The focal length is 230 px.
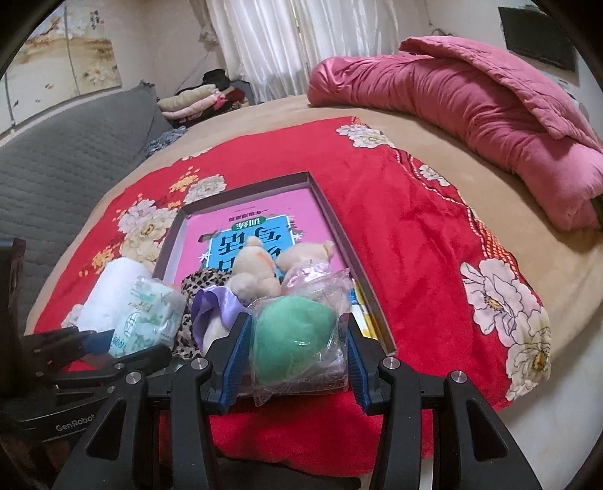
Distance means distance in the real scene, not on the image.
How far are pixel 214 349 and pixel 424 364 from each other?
0.159m

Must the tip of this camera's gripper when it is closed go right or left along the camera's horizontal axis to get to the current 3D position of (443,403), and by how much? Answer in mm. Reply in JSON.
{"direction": "right", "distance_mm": 51}

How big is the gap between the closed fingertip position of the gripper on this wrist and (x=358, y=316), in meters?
0.074

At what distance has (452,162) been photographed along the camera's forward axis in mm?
380

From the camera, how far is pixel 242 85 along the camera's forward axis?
2058 millimetres

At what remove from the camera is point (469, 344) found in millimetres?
154

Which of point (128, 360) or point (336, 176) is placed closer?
point (128, 360)

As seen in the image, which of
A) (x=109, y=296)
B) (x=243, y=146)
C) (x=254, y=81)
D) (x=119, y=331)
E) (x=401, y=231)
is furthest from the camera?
(x=254, y=81)

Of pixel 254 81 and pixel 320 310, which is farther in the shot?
pixel 254 81

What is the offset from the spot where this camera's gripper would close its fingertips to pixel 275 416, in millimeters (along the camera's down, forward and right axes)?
(83, 17, -18)

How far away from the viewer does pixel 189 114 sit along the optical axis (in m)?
1.521

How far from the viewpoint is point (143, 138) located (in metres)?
1.165

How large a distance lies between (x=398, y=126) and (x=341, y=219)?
52.8 cm

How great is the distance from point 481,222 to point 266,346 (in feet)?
1.037

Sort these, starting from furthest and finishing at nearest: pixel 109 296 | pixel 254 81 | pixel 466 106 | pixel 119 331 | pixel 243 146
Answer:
pixel 254 81, pixel 243 146, pixel 466 106, pixel 109 296, pixel 119 331

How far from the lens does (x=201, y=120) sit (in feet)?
5.220

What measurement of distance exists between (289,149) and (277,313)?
51.8cm

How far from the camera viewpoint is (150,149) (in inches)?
46.63

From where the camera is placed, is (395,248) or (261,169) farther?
(261,169)

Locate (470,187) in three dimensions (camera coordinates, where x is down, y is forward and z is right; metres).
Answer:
(-0.124, 0.308, 0.301)

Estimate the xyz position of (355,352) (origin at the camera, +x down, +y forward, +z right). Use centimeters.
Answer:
(3.8, 8.7, 2.4)

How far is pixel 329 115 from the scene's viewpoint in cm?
78.3

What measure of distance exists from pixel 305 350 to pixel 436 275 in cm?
16.7

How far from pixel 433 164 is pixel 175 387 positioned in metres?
0.506

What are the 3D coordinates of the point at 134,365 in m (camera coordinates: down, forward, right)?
(0.070, 0.113, -0.107)

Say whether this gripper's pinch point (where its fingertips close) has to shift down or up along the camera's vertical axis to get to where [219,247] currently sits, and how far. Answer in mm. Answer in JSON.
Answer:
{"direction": "up", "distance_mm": 51}

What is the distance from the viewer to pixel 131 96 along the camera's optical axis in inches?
41.15
